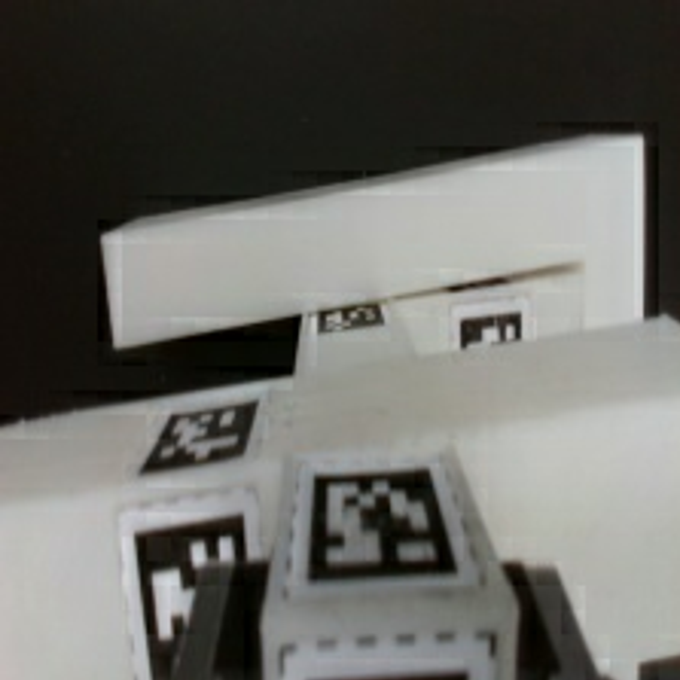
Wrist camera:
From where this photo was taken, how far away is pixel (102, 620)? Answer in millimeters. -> 91 millimetres
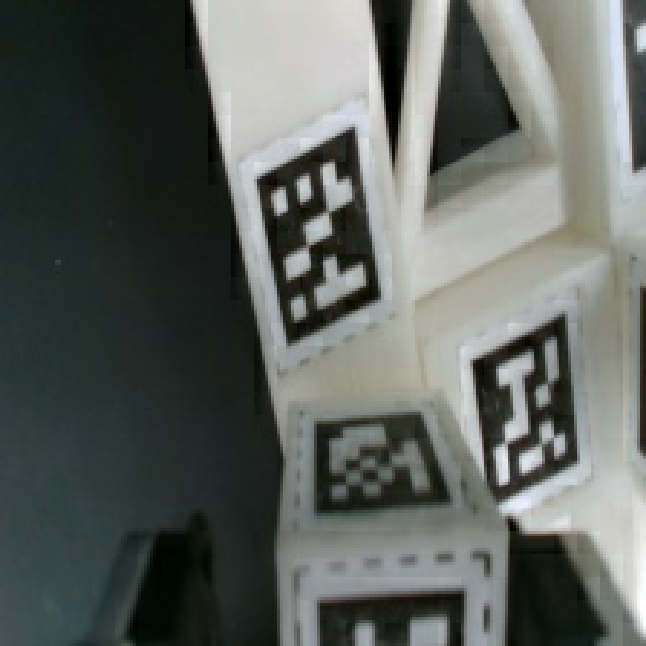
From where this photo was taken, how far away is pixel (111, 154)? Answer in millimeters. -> 181 millimetres
